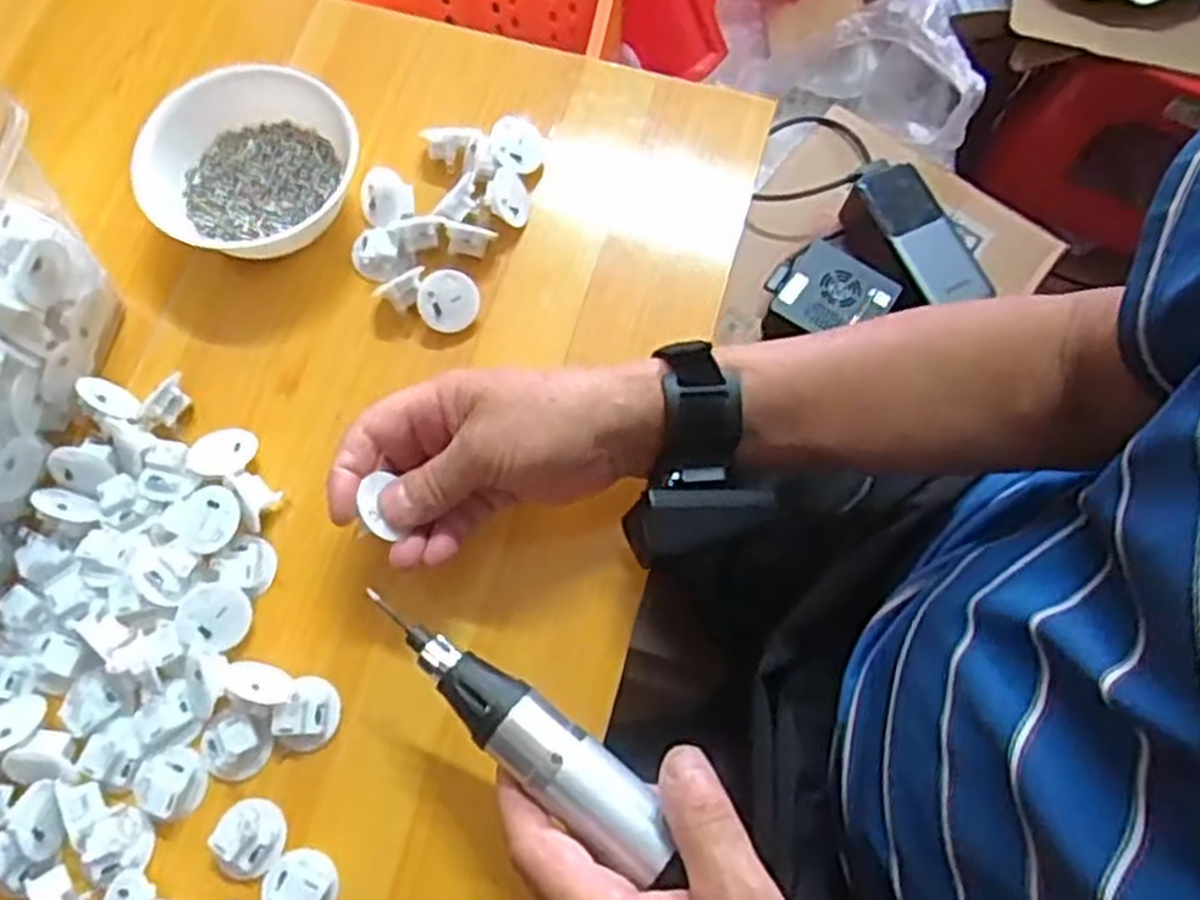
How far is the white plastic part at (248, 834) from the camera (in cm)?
42.1
